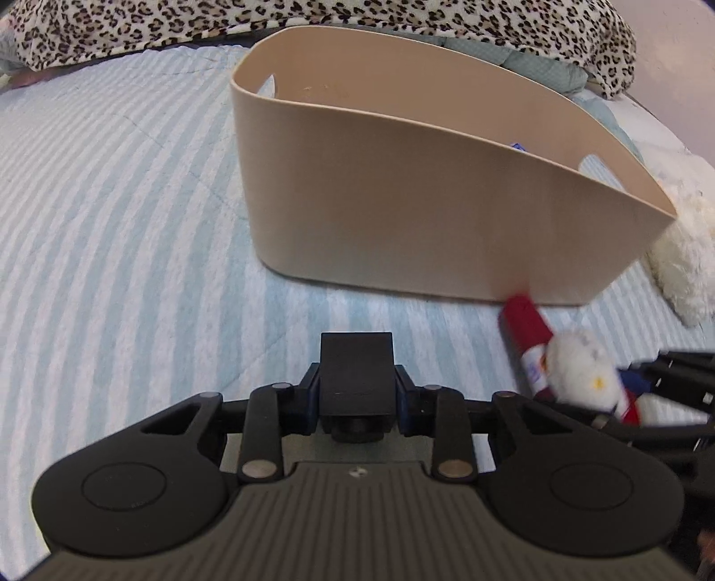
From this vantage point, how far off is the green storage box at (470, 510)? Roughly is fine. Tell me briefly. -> This photo doesn't show any green storage box.
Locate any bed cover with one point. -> (111, 223)
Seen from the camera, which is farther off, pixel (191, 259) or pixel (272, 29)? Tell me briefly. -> Pixel (272, 29), I'd say.
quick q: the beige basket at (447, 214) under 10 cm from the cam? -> No
